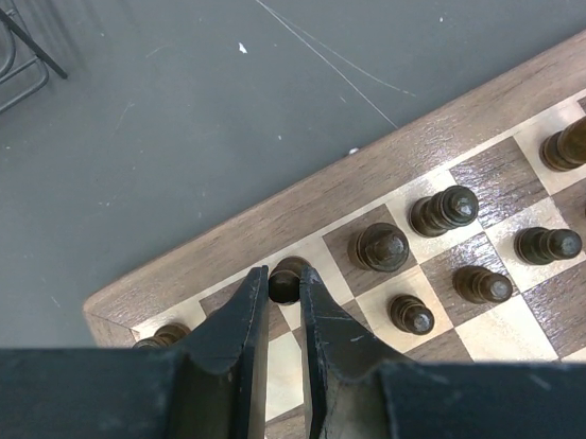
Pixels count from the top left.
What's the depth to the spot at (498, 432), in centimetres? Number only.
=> 3.0
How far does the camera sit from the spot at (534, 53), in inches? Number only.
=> 8.1
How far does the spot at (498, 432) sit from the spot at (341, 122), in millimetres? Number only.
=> 191
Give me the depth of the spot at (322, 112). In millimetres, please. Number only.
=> 211
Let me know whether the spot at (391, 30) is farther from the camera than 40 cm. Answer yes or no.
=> No.
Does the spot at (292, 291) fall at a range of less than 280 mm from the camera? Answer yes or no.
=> Yes.
